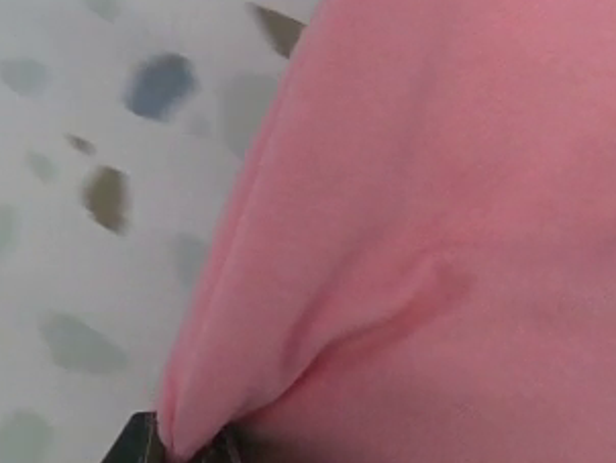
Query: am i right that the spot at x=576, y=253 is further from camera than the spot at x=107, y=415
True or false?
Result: false
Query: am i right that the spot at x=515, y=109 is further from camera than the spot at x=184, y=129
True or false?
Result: false
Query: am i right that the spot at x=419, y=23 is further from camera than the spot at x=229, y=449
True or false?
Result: true
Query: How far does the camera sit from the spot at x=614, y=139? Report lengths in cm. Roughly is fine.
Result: 14 centimetres
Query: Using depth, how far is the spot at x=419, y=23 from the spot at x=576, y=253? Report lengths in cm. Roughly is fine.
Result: 5 centimetres
